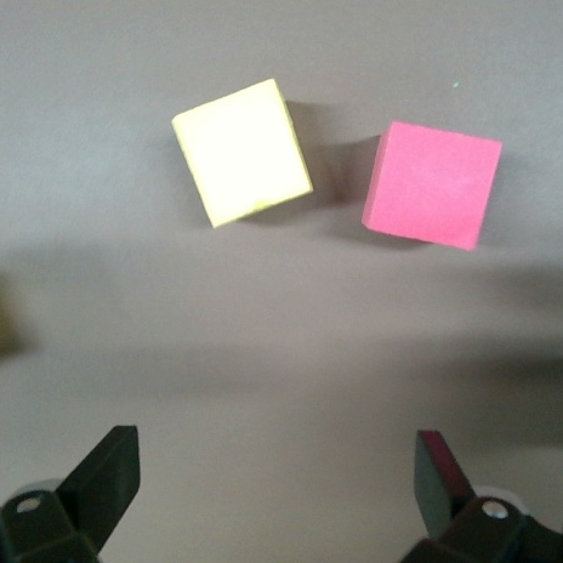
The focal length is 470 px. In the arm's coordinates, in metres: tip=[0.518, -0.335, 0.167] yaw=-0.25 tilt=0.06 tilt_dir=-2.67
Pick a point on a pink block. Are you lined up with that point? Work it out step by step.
Pink block: pixel (431, 181)
Where the gripper would land: (304, 332)
Offset right in the image ≈ 0.075 m
Offset up in the image ≈ 0.100 m
Image right, in the arm's axes = (cos(yaw), sin(yaw)) = (cos(-0.25), sin(-0.25)) = (0.969, -0.247)
Image up, in the arm's axes = (-sin(yaw), cos(yaw)) = (0.247, 0.969)
Move = offset right · image right + offset up · image up = 0.075 · (0.969, -0.247) + 0.100 · (0.247, 0.969) = (0.097, 0.078) m
Goal = tip + move = (0.518, -0.335) + (0.097, 0.078) = (0.615, -0.257) m
Length of the move = √(0.097² + 0.078²) = 0.124 m
Lined up (within 0.02 m)? 0.124 ≥ 0.02, so no
